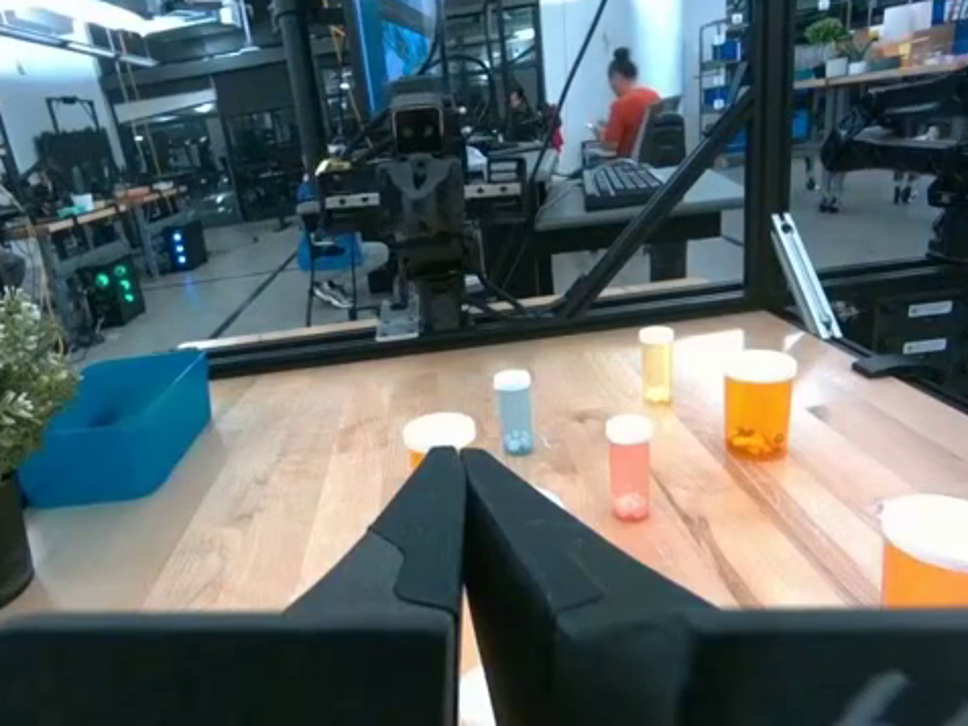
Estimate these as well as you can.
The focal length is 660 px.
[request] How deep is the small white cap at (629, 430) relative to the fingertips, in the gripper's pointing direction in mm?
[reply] 255 mm
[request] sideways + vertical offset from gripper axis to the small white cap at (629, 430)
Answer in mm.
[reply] 122 mm to the right, 112 mm down
